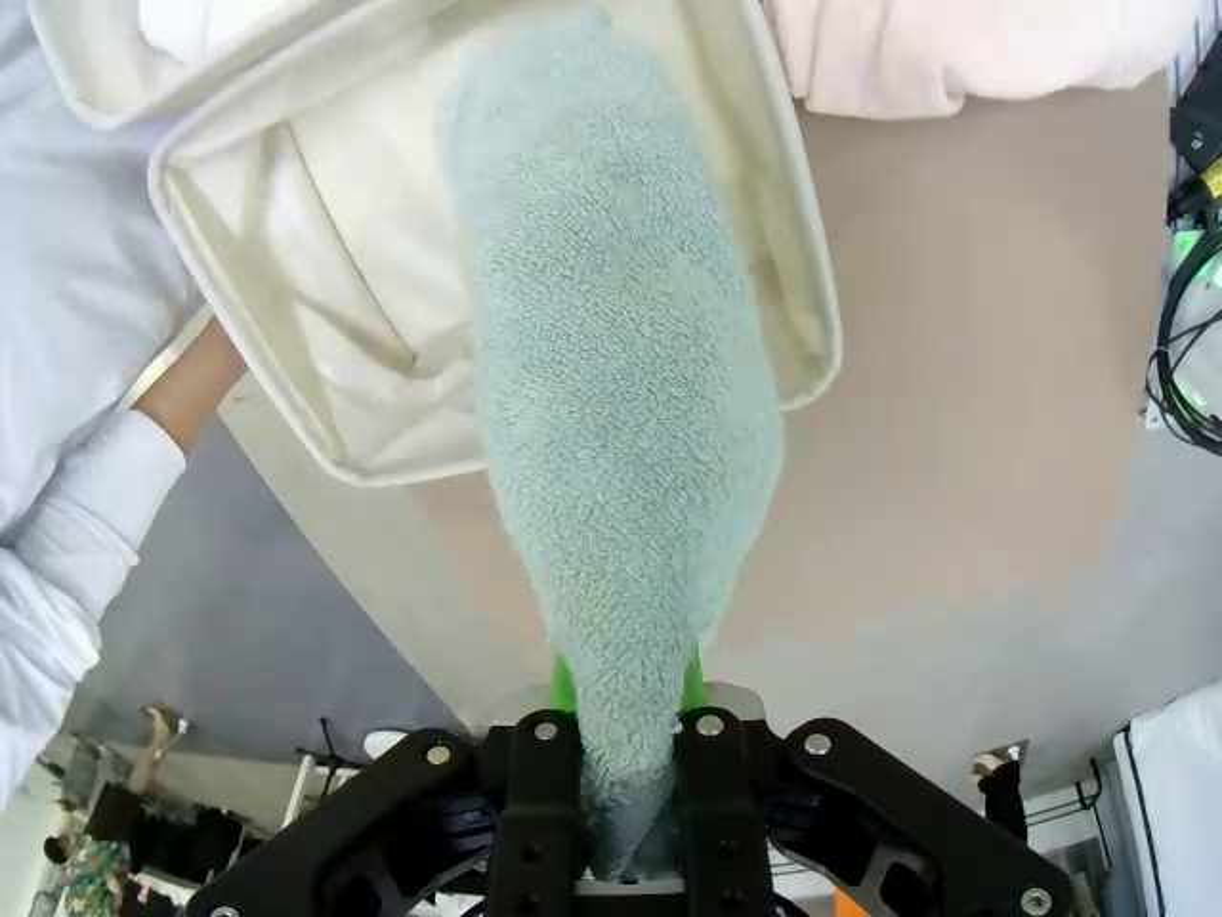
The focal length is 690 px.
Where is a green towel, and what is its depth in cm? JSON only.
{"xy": [631, 415], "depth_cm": 13.3}
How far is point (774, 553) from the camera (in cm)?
56.0
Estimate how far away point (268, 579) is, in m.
2.14
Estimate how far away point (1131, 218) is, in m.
0.34
